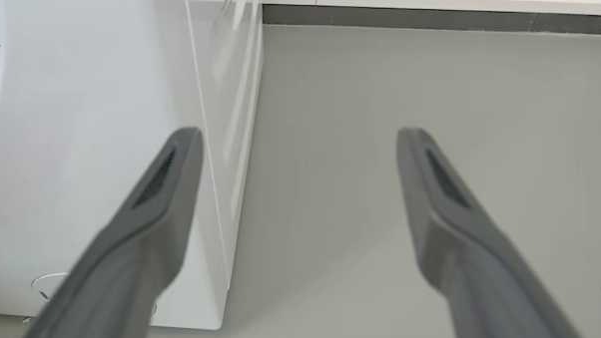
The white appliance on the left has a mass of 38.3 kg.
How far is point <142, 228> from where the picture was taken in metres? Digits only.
0.083
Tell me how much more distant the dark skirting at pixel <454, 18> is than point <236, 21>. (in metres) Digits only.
0.375
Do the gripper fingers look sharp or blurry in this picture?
The gripper fingers look soft and blurry.
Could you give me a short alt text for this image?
Two grey gripper fingers reach over a plain grey floor beside a white appliance.
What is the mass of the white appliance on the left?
The white appliance on the left has a mass of 38.3 kg.
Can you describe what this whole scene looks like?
A pair of grey gripper fingers comes in from the bottom left and bottom right, over a mostly bare grey floor. A large white appliance-like body stands on the left, and a dark grey strip runs along the top below a pale edge.
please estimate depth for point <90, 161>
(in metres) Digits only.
0.310
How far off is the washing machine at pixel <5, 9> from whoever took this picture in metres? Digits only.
0.224
